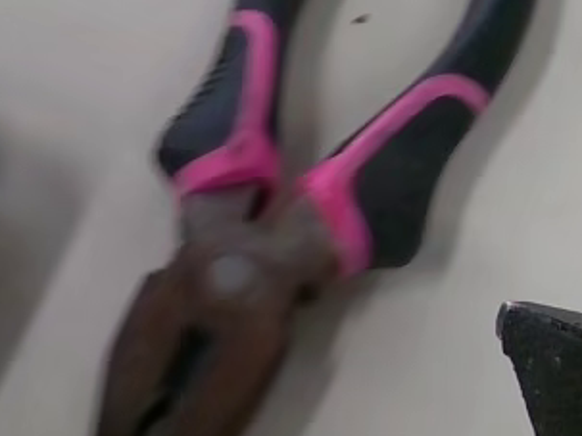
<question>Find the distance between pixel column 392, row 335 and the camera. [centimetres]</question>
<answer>Roughly 13.0 cm.</answer>
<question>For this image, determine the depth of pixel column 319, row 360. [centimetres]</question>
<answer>I'd say 12.7 cm.</answer>
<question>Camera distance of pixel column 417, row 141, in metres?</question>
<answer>Its depth is about 0.137 m.</answer>
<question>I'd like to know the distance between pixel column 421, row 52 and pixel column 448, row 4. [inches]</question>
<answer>0.6 in</answer>
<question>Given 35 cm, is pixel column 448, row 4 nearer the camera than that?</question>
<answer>yep</answer>
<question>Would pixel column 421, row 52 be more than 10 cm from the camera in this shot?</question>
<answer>yep</answer>
